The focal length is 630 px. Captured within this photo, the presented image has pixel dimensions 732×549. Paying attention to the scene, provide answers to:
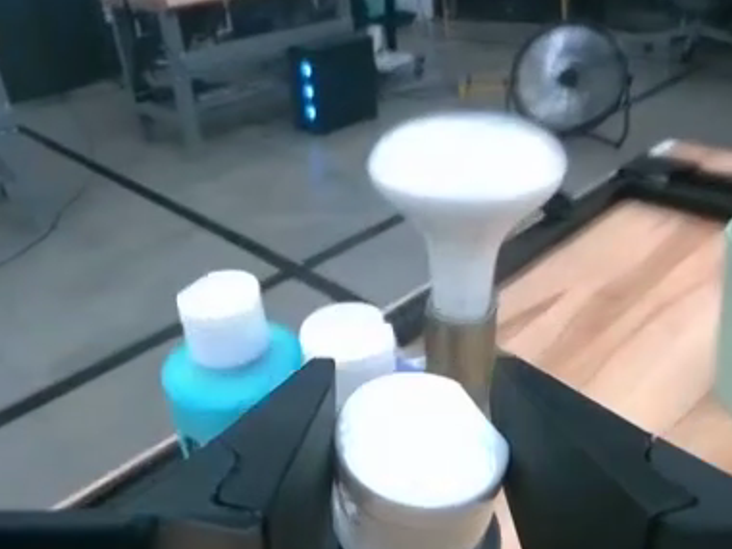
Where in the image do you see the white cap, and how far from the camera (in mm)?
(417, 440), 96 mm

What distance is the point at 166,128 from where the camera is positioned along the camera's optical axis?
4.004 meters

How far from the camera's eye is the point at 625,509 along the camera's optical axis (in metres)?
0.063

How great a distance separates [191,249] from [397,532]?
2512 mm

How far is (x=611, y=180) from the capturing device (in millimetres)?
626

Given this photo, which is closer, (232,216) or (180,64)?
(232,216)

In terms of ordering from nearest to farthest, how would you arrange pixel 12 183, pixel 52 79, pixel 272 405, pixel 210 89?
pixel 272 405 < pixel 12 183 < pixel 210 89 < pixel 52 79

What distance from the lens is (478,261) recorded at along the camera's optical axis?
31.2 centimetres

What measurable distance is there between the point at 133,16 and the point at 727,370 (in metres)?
3.730

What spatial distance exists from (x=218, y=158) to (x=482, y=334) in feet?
10.747

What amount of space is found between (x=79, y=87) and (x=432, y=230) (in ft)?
15.038

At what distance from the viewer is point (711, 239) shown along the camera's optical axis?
1.788ft

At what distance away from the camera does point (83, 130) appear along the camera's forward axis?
409.6 centimetres

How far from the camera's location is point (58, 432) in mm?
1643

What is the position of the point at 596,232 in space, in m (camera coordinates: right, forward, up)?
(0.212, 0.573, 0.039)

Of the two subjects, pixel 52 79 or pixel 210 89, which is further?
pixel 52 79

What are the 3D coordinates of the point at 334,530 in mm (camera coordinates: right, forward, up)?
(-5, 106, -44)

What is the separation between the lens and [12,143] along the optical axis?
9.466 feet
